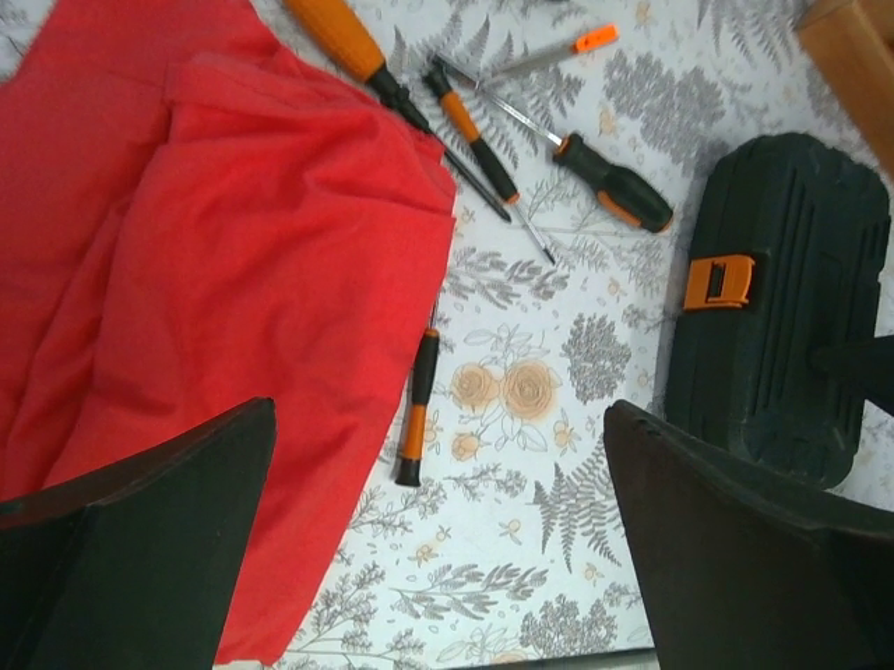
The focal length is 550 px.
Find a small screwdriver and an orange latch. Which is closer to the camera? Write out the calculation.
Small screwdriver: at (426, 355), depth ≈ 32.4 cm
Orange latch: at (718, 285), depth ≈ 37.2 cm
Comparison: 32.4 < 37.2
Closer to the camera: small screwdriver
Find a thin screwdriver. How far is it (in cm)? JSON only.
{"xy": [625, 194], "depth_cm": 36.3}
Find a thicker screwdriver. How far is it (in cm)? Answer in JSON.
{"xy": [333, 24], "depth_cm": 29.3}
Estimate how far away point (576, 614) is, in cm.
37.6
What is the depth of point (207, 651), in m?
0.110
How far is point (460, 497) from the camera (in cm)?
34.3
